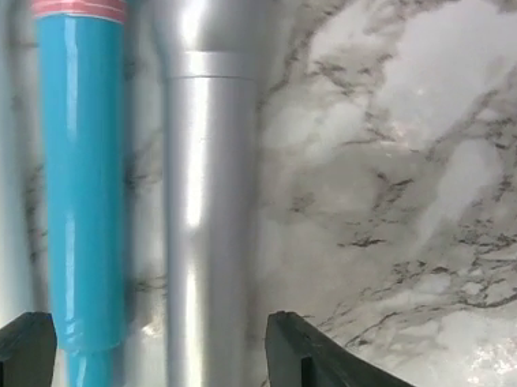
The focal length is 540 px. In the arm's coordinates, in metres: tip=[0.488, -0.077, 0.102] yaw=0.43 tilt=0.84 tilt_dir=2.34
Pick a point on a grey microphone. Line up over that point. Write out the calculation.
Grey microphone: at (206, 195)
Spot straight below the gripper: (216, 292)
Gap right in the image ≈ -0.003 m
Gap up in the image ≈ 0.035 m
Image right, in the arm's axes = (cos(yaw), sin(yaw)) = (cos(0.43), sin(0.43)) = (0.909, 0.417)
Image up, in the arm's axes = (-sin(yaw), cos(yaw)) = (-0.417, 0.909)
Move = gap right × image right + gap up × image up = -0.003 × (0.909, 0.417) + 0.035 × (-0.417, 0.909) = (-0.017, 0.031) m
New position = tip + move = (0.488, -0.077) + (-0.017, 0.031) = (0.471, -0.046) m
Length of the move = √((-0.017)² + 0.031²) = 0.035 m
Already lined up (within 0.02 m)? 0.035 ≥ 0.02, so no
